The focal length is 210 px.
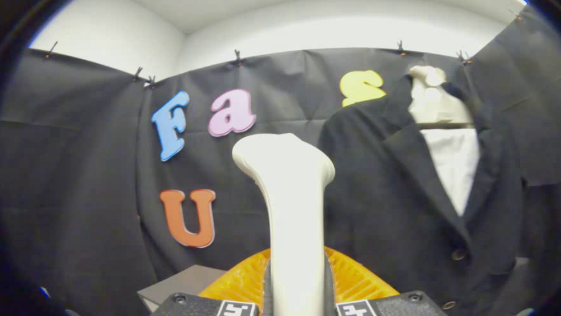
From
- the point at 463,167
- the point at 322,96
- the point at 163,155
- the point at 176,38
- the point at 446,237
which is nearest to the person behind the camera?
the point at 446,237

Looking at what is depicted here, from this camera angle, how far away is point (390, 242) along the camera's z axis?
220 mm

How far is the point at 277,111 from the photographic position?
2.523 ft

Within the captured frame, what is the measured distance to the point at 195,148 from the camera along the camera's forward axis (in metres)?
0.824

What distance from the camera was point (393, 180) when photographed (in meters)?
0.241

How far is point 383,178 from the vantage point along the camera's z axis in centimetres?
24.8

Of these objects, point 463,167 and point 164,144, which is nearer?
point 463,167

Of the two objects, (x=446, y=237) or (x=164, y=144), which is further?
(x=164, y=144)

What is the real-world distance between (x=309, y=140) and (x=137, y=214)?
0.885 meters

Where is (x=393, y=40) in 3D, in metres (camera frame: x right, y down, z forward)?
(0.538, -0.684, 0.741)

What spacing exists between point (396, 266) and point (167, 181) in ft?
3.041

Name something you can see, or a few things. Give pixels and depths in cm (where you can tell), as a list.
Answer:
- pale mannequin [429,100]: 27.2 cm
- dark jacket [397,208]: 22.9 cm
- white garment steamer [290,233]
- grey box [186,281]: 46.1 cm

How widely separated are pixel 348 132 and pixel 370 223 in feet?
0.507

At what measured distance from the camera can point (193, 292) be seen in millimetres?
403

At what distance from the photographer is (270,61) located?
81.3 cm

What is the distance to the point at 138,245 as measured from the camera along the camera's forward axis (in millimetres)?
712

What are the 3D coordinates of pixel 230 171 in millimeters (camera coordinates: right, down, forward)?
(-195, 60, 782)

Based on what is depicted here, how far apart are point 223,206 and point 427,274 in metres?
0.729
